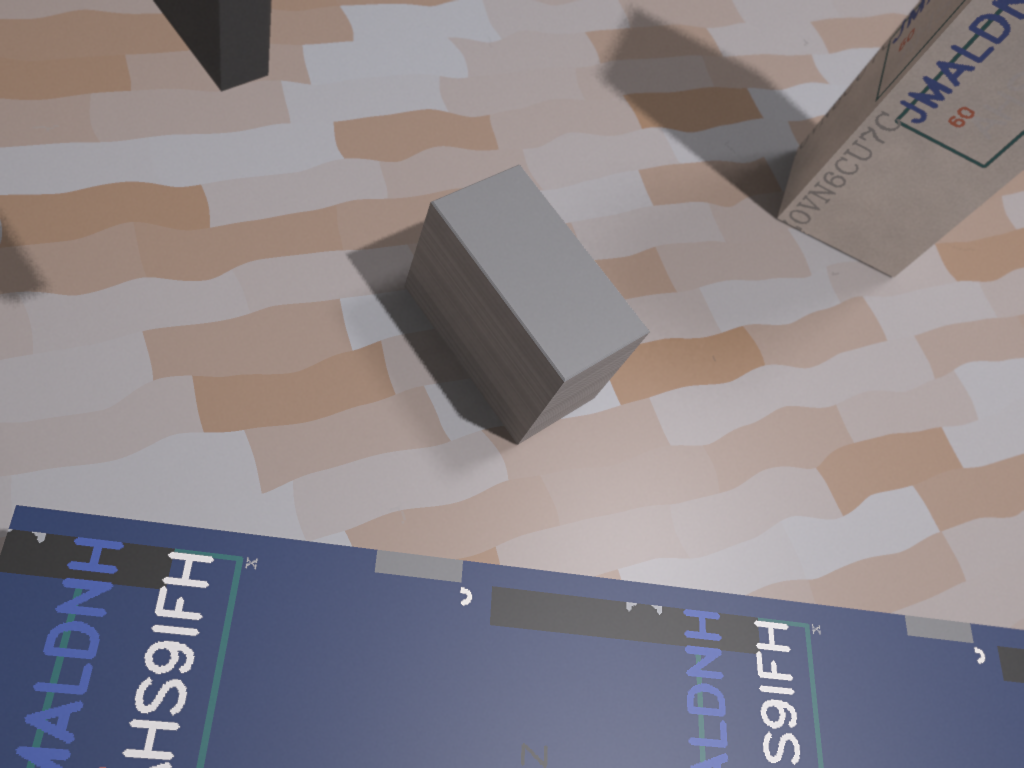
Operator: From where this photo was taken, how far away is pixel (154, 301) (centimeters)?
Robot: 23
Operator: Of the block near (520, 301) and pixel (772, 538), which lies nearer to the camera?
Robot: block near (520, 301)
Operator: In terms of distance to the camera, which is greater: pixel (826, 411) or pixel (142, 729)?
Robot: pixel (826, 411)
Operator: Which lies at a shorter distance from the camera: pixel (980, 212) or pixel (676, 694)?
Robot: pixel (676, 694)
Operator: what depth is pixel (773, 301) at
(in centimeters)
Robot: 29
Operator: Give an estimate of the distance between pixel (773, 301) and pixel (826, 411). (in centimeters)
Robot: 4
